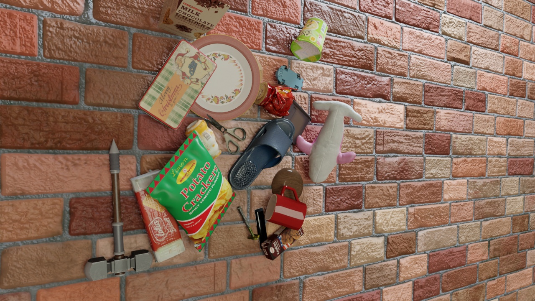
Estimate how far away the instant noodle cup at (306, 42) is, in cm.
117.8
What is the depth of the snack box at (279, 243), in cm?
116.7
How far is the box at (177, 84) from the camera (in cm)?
95.8
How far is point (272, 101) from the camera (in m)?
1.058
